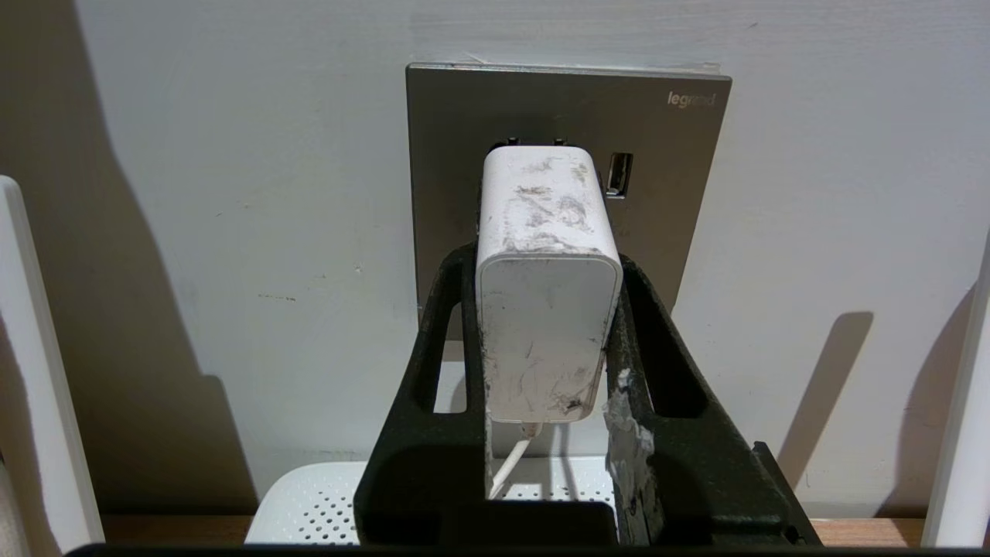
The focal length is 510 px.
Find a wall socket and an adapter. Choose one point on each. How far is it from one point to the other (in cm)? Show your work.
Wall socket: at (465, 139), depth: about 14.1 cm
Adapter: at (545, 309), depth: about 10.7 cm
Difference across the image: about 5.0 cm
Depth difference = 14.1 - 10.7 = 3.4 cm
Total distance = sqrt(difference across the image^2 + depth difference^2) = sqrt(5.0^2 + 3.4^2) = 6.0 cm
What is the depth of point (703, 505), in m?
0.067
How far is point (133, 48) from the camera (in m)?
0.136
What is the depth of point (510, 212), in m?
0.108
